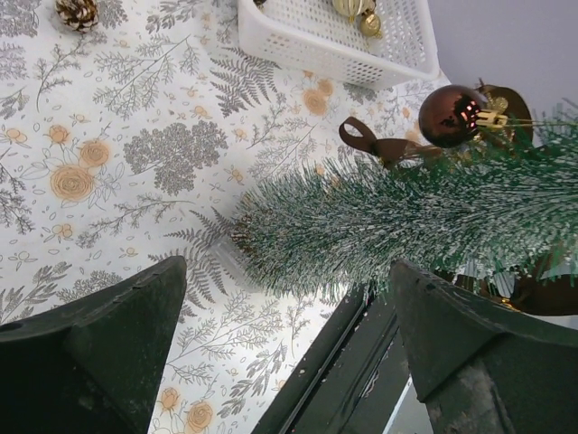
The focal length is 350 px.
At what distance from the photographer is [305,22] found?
59.3cm

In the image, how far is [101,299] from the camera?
0.094 meters

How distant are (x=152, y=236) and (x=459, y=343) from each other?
36.7 centimetres

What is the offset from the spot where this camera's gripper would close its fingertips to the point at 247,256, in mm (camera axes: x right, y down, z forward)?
(-52, 26, 293)

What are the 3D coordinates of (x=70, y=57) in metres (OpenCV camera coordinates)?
(-0.251, -0.187, 0.399)

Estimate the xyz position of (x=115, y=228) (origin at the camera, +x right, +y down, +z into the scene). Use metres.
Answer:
(-0.190, 0.009, 0.380)

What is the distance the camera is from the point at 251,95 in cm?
50.9

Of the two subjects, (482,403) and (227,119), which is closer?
(482,403)

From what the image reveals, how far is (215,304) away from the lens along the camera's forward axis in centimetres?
41.4

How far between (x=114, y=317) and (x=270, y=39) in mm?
461

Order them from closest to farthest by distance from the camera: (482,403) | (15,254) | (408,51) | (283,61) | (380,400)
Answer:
(482,403) < (15,254) < (380,400) < (283,61) < (408,51)

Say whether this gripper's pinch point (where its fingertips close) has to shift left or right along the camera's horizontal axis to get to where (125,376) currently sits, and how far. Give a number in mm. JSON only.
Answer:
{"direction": "left", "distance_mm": 44}

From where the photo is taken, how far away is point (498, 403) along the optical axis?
7.2 centimetres

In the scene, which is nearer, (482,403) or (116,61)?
(482,403)

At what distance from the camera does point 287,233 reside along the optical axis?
319 mm

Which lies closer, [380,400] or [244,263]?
[244,263]

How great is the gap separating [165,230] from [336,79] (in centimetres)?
38.5

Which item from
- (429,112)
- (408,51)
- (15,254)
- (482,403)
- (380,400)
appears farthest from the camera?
(408,51)

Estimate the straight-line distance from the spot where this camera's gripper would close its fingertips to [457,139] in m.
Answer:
0.134

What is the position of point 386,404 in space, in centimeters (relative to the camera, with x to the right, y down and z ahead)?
(13.5, 26.0, 49.3)

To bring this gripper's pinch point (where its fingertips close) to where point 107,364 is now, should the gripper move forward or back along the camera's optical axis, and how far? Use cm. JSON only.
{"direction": "back", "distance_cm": 6.2}

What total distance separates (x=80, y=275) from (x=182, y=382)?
0.509 ft

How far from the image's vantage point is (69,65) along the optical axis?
1.298ft

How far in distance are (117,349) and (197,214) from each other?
34.6cm

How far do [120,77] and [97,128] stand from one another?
7.6cm

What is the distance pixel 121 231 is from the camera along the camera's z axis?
383 mm

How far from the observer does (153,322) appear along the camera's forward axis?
0.377 feet
